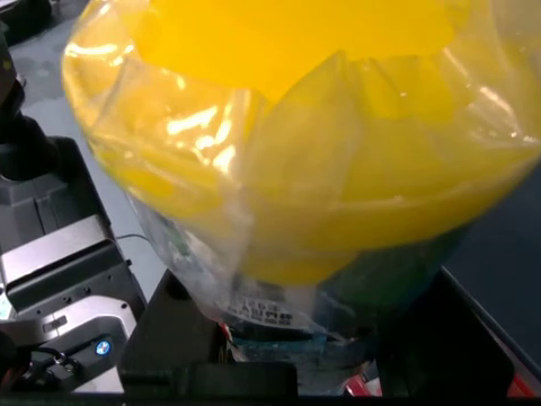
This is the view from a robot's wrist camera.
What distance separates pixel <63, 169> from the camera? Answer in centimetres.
55.4 cm
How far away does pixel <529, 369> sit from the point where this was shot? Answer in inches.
8.4 in
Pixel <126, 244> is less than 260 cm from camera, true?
Yes
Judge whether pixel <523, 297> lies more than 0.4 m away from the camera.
No
